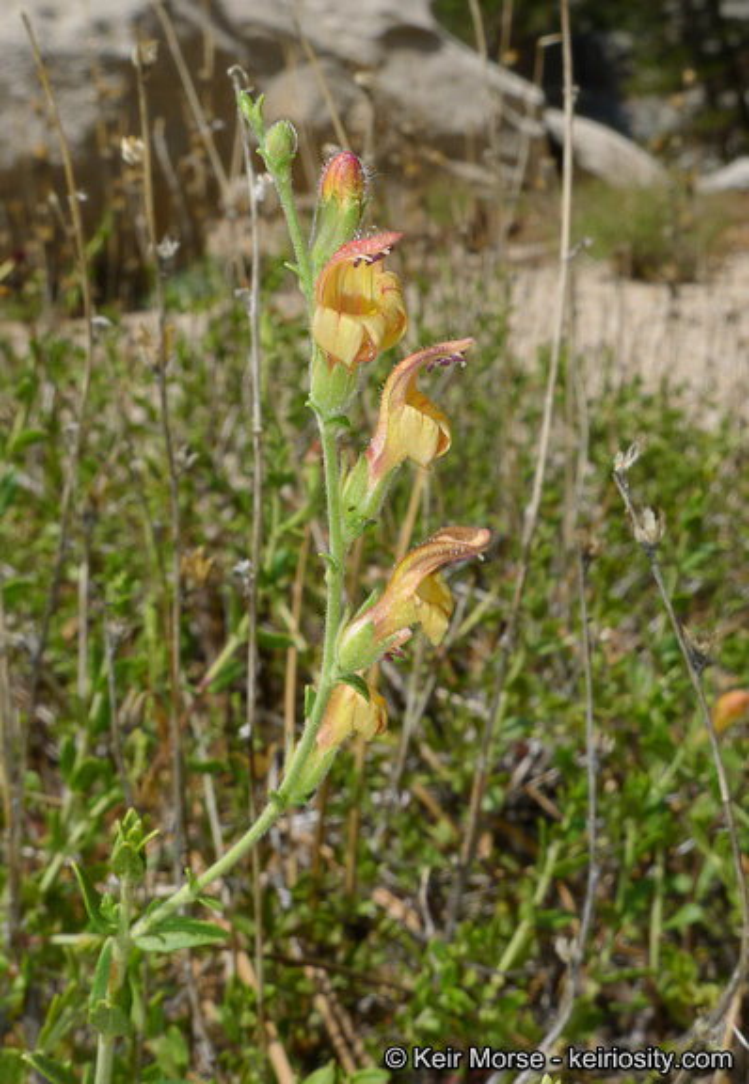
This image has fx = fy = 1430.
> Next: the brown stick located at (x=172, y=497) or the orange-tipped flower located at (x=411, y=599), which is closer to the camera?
orange-tipped flower
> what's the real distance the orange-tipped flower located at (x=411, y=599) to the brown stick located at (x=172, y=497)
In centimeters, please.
4.8
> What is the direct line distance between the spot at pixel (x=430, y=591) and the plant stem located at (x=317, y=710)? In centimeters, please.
1.5
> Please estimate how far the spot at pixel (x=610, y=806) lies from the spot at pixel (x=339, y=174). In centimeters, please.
11.4
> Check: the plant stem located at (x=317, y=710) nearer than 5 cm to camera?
no
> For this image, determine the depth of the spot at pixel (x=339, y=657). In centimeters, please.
12.3
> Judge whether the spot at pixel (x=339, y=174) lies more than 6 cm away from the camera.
yes
